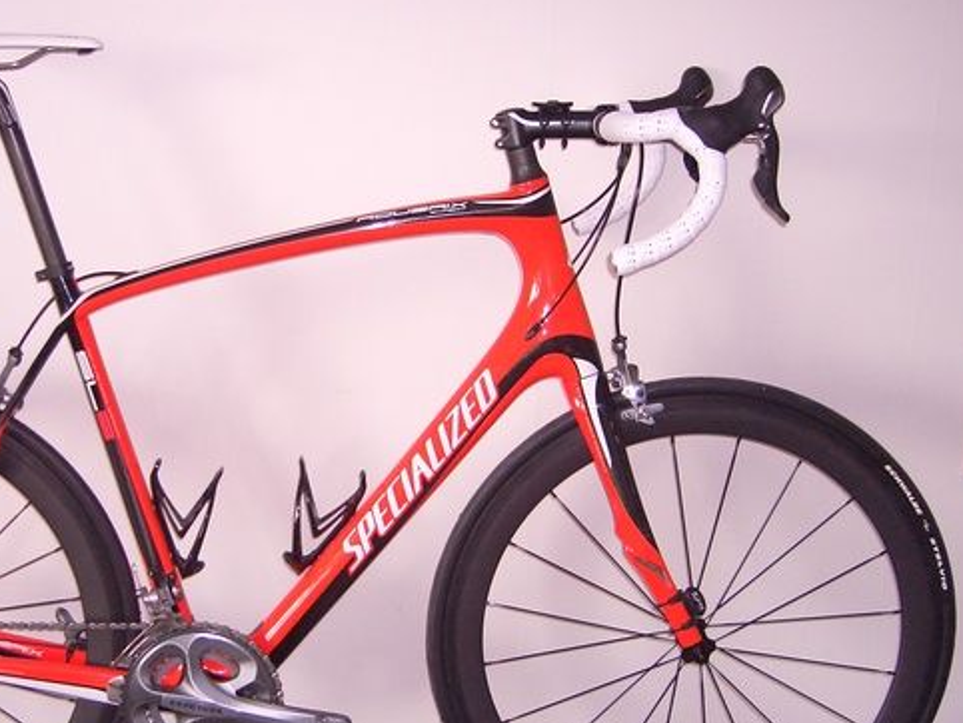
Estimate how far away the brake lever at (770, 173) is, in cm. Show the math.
Edge pixels: (768, 124), (782, 225)
Actual size ≈ 10.9 cm
Size in the image = √((782 − 768)² + (225 − 124)²) = 102 px
Focal length ≈ 1630 px
Depth = focal length × actual size ÷ size in the image = 1630 × 10.9 ÷ 102 = 174.2 cm
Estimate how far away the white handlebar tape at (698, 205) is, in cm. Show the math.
Edge pixels: (625, 111), (625, 278)
Actual size ≈ 18.6 cm
Size in the image = 278 − 111 = 167 px
Depth = focal length × actual size ÷ size in the image = 1630 × 18.6 ÷ 167 = 181.5 cm
